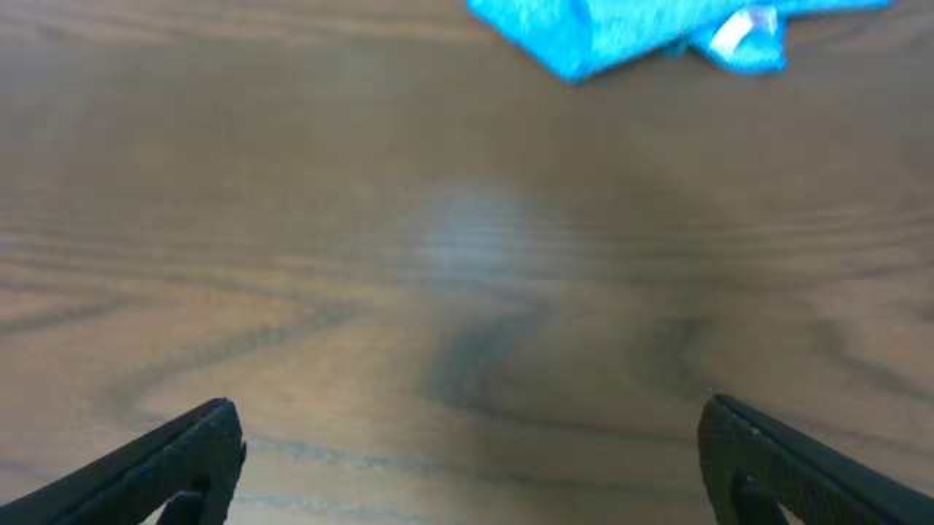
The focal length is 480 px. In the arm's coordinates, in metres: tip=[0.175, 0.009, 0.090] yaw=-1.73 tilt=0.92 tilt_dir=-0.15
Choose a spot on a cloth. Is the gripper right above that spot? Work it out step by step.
Cloth: pixel (585, 35)
Spot straight below the gripper: (466, 472)
Error right in the image: about 0.070 m
Error up in the image: about 0.233 m
Image right, in the arm's axes = (cos(yaw), sin(yaw)) = (cos(-1.73), sin(-1.73)) = (-0.159, -0.987)
Image up, in the arm's axes = (-sin(yaw), cos(yaw)) = (0.987, -0.159)
Move = error right * image right + error up * image up = 0.070 * (-0.159, -0.987) + 0.233 * (0.987, -0.159) = (0.219, -0.106) m
Goal = tip + move = (0.175, 0.009) + (0.219, -0.106) = (0.394, -0.097) m
Length of the move = sqrt(0.219^2 + (-0.106)^2) = 0.243 m
Lined up (within 0.02 m)? 0.243 >= 0.02, so no
